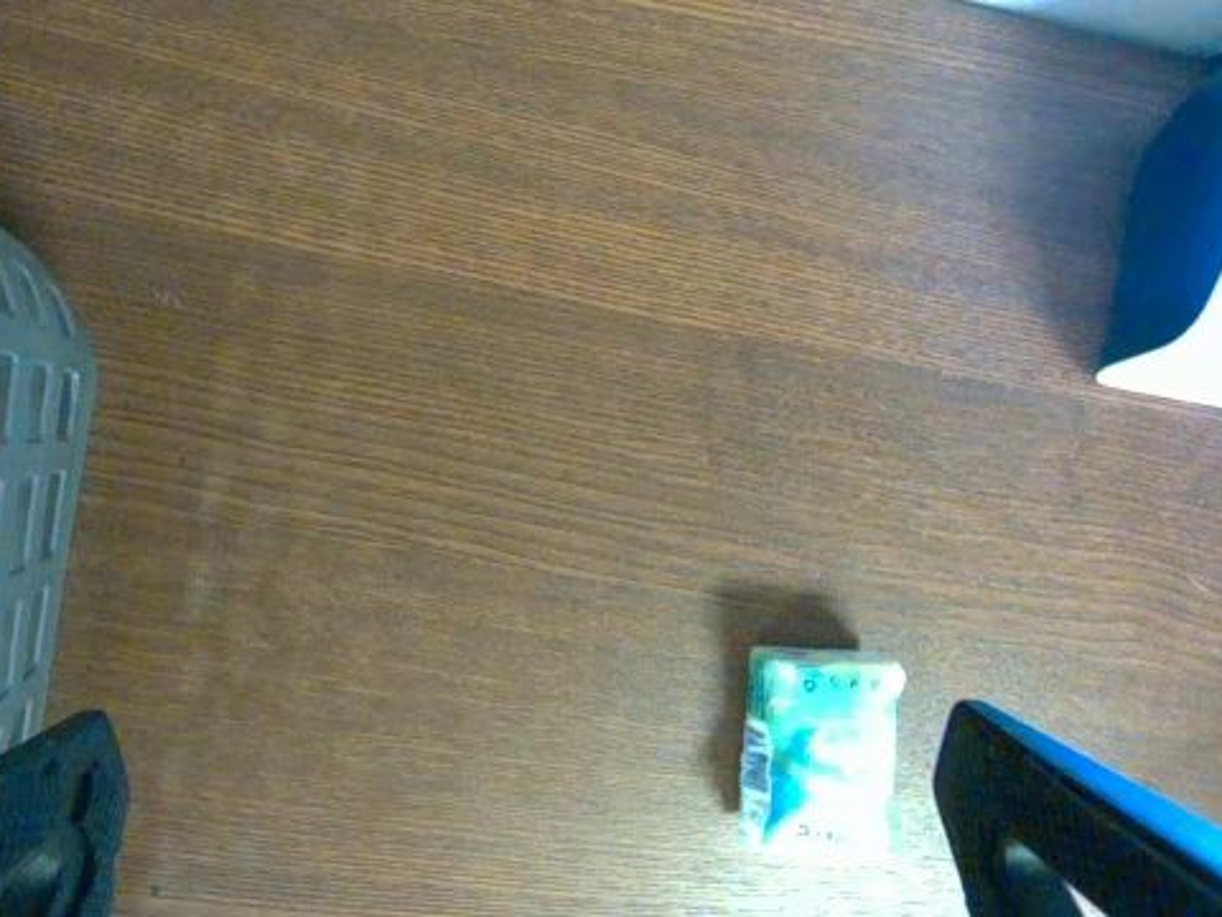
est. length of the green packet @ 821,717	7.7 cm
the green packet @ 821,717 camera depth	29.9 cm
